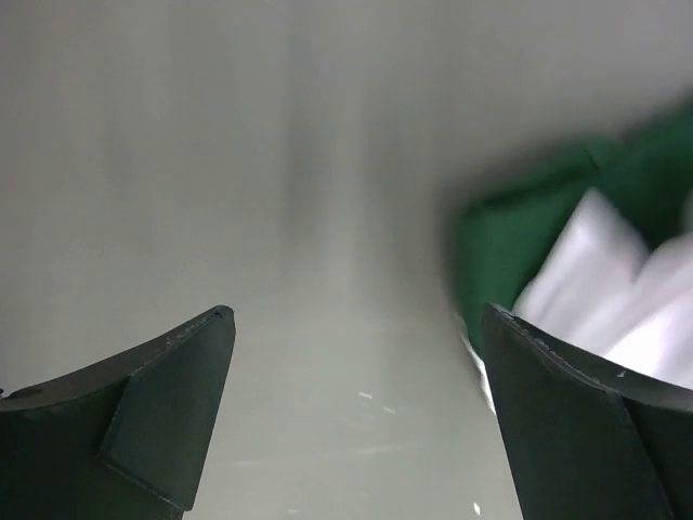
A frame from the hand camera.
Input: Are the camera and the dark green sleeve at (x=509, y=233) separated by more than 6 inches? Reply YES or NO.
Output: YES
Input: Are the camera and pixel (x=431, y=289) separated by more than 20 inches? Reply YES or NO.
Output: NO
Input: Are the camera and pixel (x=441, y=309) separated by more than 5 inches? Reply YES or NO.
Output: YES
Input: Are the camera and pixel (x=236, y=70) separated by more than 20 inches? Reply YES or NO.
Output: NO
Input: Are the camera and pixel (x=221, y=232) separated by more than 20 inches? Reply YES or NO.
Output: NO
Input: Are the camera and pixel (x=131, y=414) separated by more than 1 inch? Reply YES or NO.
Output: YES
